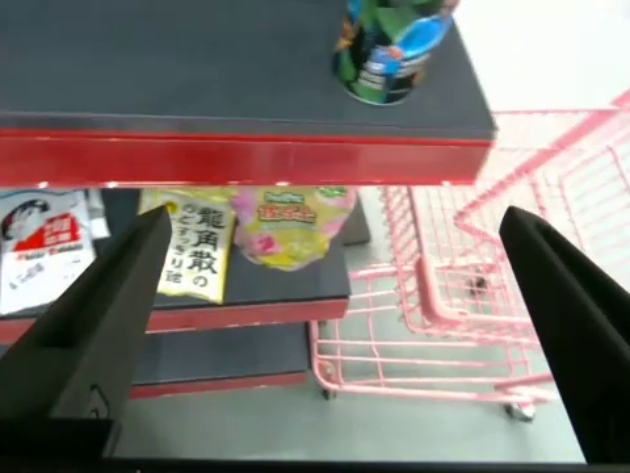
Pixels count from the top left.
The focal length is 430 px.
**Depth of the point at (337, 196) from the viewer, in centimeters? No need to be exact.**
58cm

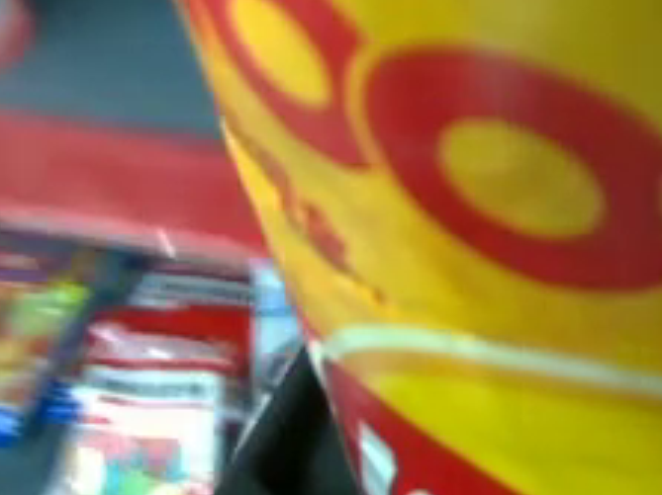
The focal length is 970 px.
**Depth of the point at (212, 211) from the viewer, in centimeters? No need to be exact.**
35cm

